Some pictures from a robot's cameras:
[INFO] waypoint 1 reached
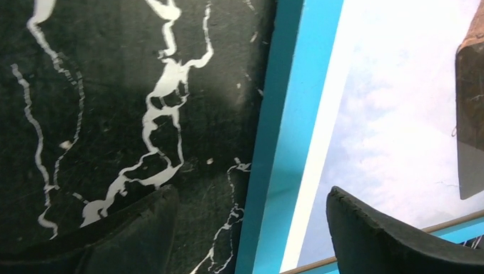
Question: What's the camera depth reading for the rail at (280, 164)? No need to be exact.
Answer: 15cm

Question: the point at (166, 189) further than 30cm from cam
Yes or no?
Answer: no

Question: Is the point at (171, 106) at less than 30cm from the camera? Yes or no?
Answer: yes

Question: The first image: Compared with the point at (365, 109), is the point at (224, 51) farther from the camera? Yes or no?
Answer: no

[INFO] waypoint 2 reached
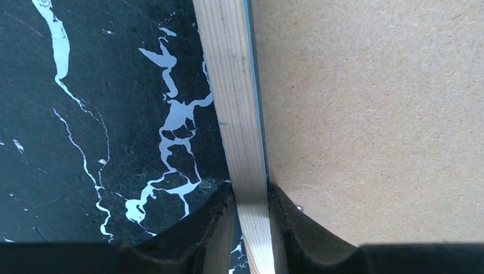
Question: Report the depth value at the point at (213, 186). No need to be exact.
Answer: 16cm

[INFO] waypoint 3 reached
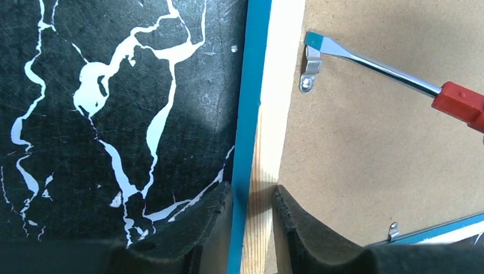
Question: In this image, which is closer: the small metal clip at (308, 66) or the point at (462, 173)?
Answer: the small metal clip at (308, 66)

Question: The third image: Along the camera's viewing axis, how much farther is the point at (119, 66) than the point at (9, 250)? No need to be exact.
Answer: 8cm

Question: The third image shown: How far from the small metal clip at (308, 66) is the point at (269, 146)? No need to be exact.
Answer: 4cm

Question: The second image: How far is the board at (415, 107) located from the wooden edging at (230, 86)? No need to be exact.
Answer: 7cm

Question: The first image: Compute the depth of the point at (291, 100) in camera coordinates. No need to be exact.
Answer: 14cm

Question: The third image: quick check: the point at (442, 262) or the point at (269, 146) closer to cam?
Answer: the point at (442, 262)

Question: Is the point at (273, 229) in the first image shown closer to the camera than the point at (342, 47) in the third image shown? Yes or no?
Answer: no

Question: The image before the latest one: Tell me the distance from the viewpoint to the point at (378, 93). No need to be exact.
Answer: 11cm

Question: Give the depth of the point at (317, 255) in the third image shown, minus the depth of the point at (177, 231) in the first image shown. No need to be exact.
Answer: -10cm

